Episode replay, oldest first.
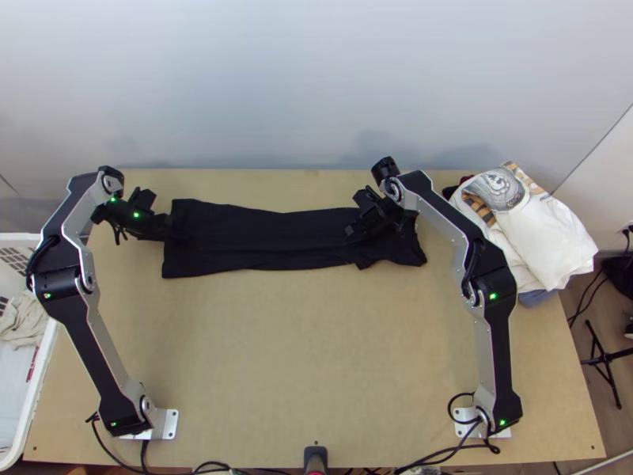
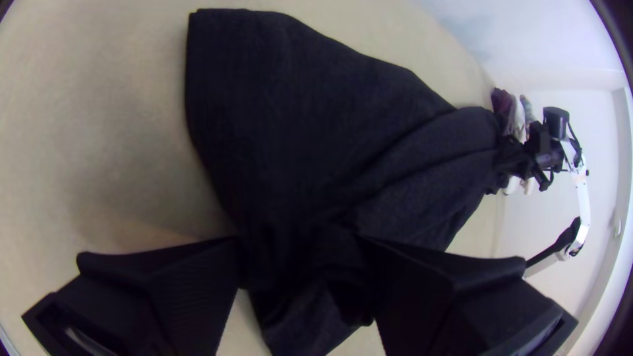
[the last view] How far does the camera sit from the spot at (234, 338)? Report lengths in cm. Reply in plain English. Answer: It's roughly 10.0 cm from the lens.
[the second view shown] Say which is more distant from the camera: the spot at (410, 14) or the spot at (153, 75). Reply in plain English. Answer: The spot at (410, 14), by depth.
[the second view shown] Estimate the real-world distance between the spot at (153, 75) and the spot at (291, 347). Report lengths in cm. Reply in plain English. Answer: Best guess: 16.2 cm.
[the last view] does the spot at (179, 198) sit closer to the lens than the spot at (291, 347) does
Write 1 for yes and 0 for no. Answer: 1
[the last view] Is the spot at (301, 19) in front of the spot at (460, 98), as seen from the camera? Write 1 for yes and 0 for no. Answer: 1
